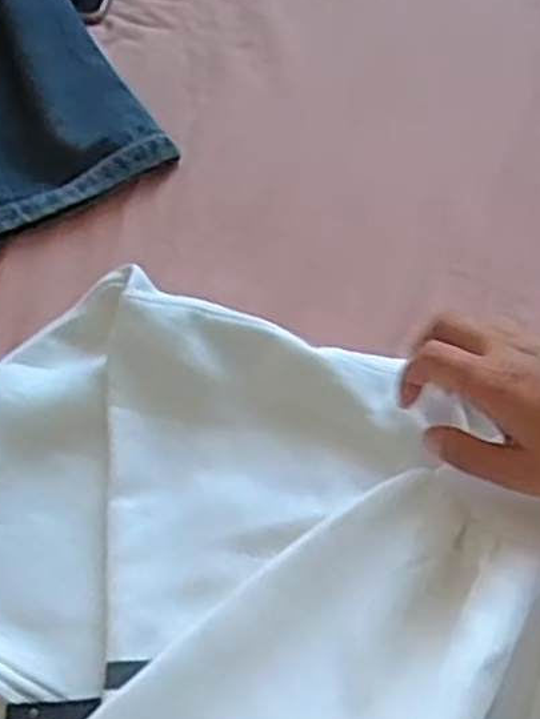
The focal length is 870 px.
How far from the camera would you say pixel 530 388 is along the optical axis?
0.429 m

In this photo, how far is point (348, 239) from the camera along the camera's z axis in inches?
23.86

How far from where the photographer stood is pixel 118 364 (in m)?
0.522

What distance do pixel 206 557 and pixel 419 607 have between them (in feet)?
0.379

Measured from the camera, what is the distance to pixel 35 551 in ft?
1.603

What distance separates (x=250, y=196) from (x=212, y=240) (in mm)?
45

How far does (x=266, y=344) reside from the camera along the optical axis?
0.523m

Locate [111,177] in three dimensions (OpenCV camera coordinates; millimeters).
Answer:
(-113, -131, 618)

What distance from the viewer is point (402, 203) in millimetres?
619

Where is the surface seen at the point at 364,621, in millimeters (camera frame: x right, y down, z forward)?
(47, 126, 446)

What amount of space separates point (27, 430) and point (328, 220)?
0.807 feet

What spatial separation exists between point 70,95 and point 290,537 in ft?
1.239

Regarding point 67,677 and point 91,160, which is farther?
point 91,160

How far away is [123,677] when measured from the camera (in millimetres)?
447

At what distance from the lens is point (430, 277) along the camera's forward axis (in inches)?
23.08

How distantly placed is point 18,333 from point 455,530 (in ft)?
0.999

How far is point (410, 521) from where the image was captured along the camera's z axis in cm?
46.9

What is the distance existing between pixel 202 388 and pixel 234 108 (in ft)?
0.864

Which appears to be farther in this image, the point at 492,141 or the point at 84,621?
the point at 492,141

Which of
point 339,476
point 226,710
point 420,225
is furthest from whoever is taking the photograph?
point 420,225

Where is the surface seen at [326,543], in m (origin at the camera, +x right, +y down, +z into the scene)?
(0.030, 0.095, 0.475)

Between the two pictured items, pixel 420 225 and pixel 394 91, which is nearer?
pixel 420 225

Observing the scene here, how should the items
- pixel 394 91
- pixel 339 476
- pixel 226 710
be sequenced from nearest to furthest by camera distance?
pixel 226 710, pixel 339 476, pixel 394 91
